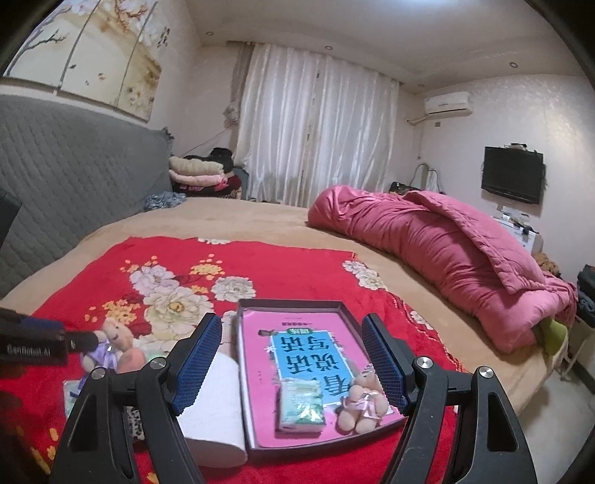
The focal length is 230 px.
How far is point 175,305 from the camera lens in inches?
16.91

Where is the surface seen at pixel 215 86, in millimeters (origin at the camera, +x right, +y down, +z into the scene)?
(-1017, -2178, 2270)

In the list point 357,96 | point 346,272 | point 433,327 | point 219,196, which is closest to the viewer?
point 433,327

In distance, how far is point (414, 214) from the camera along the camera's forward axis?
0.87 metres

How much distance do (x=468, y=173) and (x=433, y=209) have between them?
2139 millimetres

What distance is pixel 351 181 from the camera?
3047mm

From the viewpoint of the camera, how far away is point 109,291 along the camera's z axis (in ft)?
1.30

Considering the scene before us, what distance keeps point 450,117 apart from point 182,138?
3.57m

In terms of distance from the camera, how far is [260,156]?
2.68 meters

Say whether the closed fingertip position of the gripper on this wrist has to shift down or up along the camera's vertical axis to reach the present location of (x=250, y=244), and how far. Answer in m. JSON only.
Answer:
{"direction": "up", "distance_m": 0.074}

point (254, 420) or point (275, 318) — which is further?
point (275, 318)

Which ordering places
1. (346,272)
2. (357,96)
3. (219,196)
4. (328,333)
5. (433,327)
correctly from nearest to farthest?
1. (328,333)
2. (433,327)
3. (346,272)
4. (219,196)
5. (357,96)

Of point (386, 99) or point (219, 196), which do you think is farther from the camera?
point (386, 99)

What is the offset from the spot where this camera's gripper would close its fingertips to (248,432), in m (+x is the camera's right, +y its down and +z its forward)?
(-0.049, 0.152, 0.057)

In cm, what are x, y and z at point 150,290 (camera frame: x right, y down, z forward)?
(-33.3, 8.3, 45.5)

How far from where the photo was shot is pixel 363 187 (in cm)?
312.2

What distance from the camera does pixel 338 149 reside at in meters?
2.83

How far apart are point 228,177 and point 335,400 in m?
2.42

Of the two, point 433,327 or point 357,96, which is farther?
point 357,96

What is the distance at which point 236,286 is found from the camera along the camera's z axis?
55.2cm

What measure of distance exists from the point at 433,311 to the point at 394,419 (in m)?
0.41

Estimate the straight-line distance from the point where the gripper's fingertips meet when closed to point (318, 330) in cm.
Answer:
32.0

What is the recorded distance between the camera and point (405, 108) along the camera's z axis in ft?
9.03

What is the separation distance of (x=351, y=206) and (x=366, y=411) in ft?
3.50

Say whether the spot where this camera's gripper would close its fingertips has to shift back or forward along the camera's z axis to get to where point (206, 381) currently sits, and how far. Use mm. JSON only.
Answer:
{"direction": "forward", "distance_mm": 73}

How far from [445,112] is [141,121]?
11.512ft

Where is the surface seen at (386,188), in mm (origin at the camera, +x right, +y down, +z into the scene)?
(1414, -1007, 3199)
